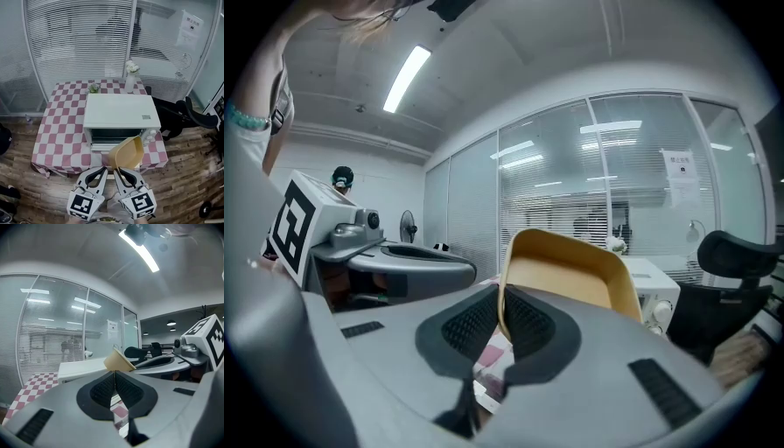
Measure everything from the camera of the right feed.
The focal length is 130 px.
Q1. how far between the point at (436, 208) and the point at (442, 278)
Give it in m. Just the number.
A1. 2.61

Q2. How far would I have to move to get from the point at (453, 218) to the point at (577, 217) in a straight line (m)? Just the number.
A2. 1.74

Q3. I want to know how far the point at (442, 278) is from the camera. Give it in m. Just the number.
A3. 0.09

